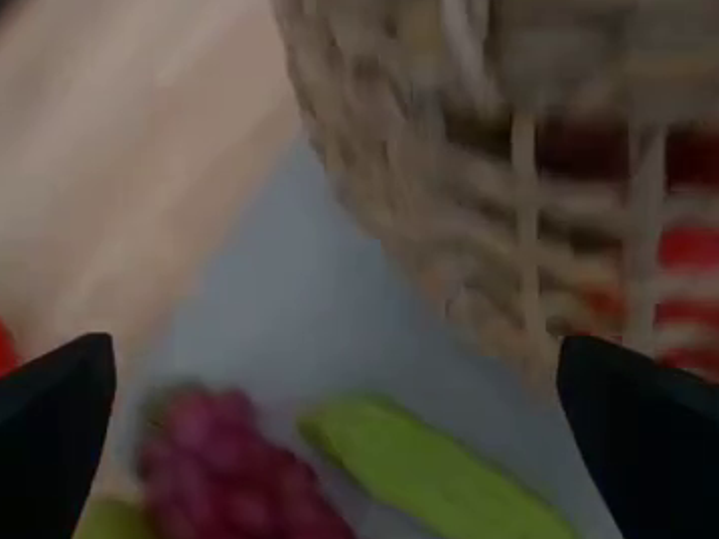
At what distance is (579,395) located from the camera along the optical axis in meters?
0.106

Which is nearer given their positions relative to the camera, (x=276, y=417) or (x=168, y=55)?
(x=276, y=417)

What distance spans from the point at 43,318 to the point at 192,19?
19.8 centimetres

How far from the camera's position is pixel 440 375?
318mm

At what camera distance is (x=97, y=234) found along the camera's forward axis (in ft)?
1.155

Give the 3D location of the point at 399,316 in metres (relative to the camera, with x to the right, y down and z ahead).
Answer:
(0.019, 0.023, 0.327)

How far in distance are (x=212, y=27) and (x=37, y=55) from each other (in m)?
0.114

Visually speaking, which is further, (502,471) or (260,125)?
(260,125)

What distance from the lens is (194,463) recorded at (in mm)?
281

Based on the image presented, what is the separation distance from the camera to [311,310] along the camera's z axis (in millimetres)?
331

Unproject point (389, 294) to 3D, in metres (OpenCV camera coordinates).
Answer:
(0.014, 0.012, 0.330)

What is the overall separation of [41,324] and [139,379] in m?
0.067

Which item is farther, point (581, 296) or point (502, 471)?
point (502, 471)

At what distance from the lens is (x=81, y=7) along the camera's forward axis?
39.3 cm

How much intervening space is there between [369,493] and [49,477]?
0.794 feet

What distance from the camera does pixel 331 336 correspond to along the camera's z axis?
327 mm

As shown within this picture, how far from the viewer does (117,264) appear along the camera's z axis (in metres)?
0.347

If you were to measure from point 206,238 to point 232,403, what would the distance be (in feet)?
0.335

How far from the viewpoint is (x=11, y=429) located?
68mm

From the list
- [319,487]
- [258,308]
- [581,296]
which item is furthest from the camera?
[258,308]

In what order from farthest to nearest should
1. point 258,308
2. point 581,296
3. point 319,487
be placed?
1. point 258,308
2. point 319,487
3. point 581,296

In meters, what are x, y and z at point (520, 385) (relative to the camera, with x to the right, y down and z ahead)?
(0.074, 0.054, 0.314)

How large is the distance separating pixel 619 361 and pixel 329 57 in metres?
0.119
